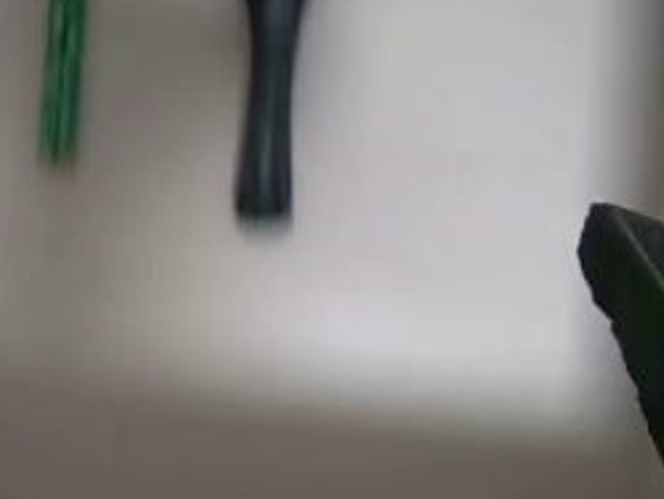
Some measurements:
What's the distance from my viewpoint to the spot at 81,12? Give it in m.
Around 0.325 meters
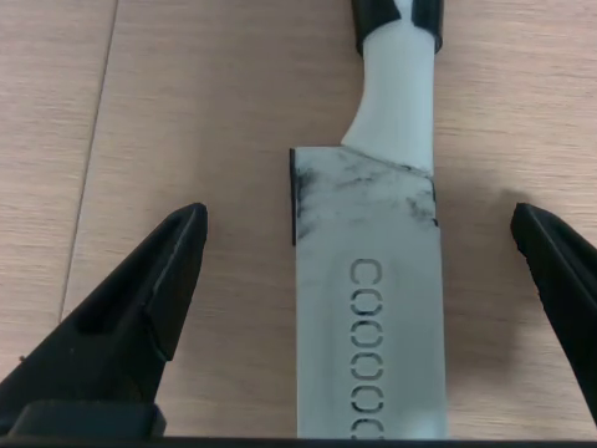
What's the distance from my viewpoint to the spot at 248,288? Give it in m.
Around 0.124 meters
